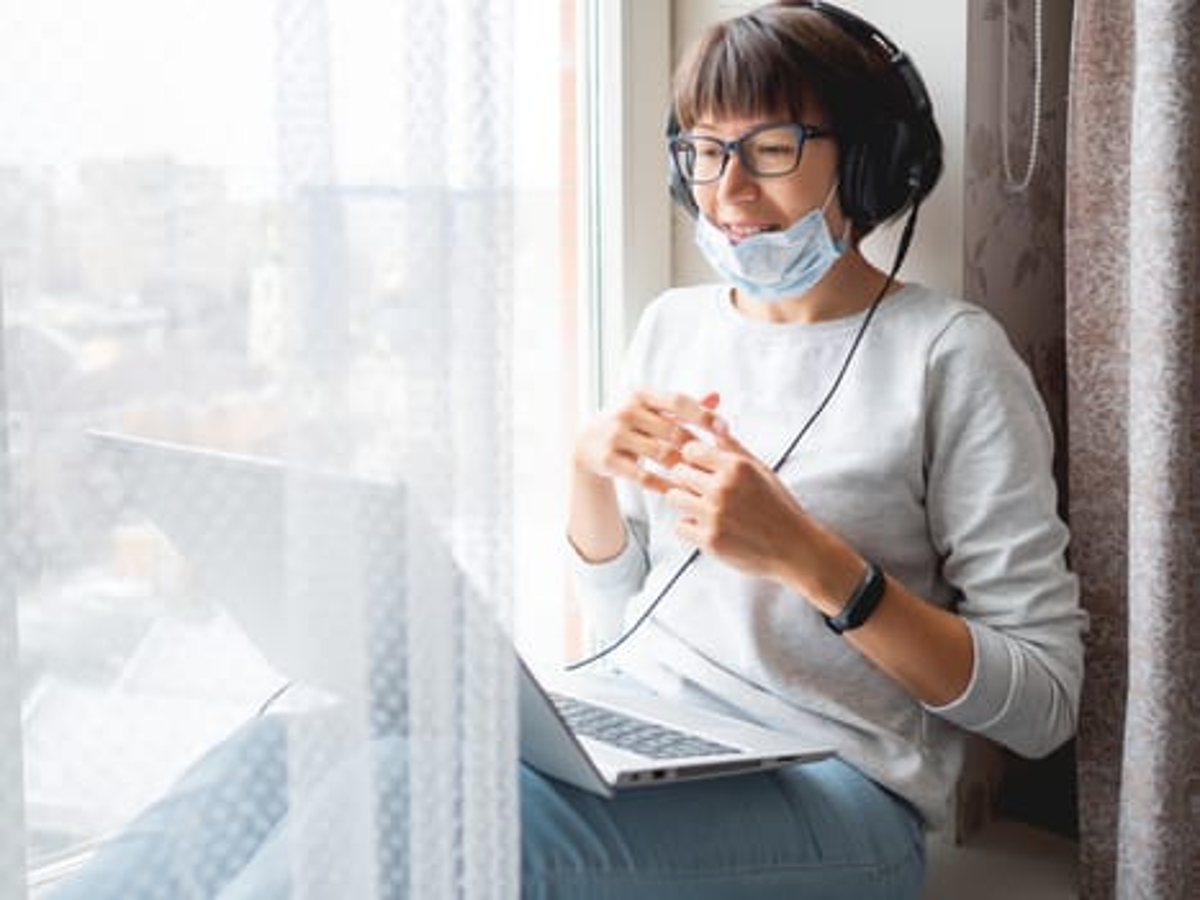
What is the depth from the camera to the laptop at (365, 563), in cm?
77.1
